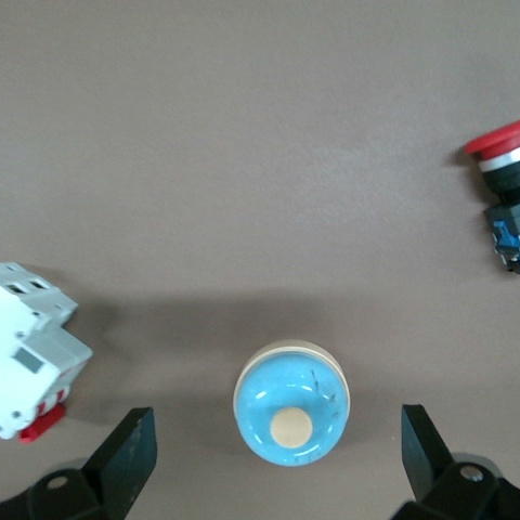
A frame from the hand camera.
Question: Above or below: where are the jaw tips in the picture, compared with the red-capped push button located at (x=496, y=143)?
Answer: below

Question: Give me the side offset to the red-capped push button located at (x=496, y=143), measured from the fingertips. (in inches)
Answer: 4.2 in right

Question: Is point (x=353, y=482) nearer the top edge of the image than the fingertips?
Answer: no

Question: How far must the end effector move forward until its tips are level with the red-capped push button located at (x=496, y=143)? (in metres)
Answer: 0.057 m

